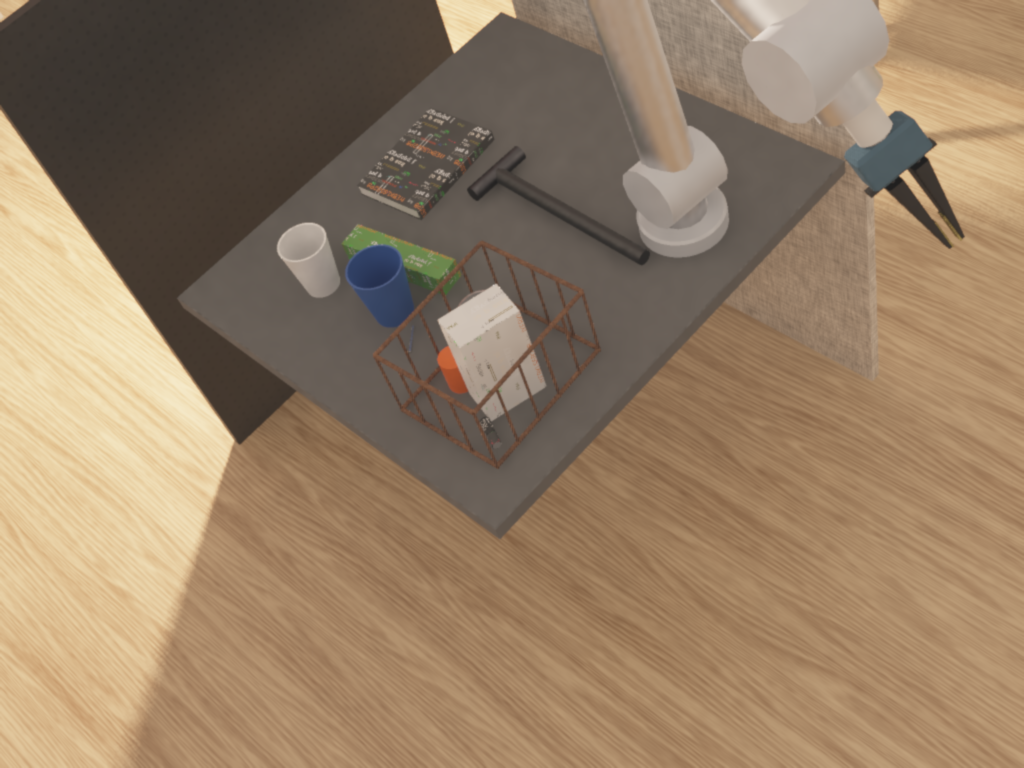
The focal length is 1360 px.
> What depth does the camera see the cup at (310, 258) at (meters)? Reply in plain English.
Along the camera's viewing axis, the cup at (310, 258) is 2.07 metres out.
> Estimate depth: the battery at (490, 432). Use meters. Reply in plain English.
The distance from the camera to the battery at (490, 432) is 1.90 metres.
> Which is farther away in this picture, point (409, 188) or point (640, 472)? Reply in plain English.
Checking point (409, 188) against point (640, 472), the farther from the camera turns out to be point (640, 472).
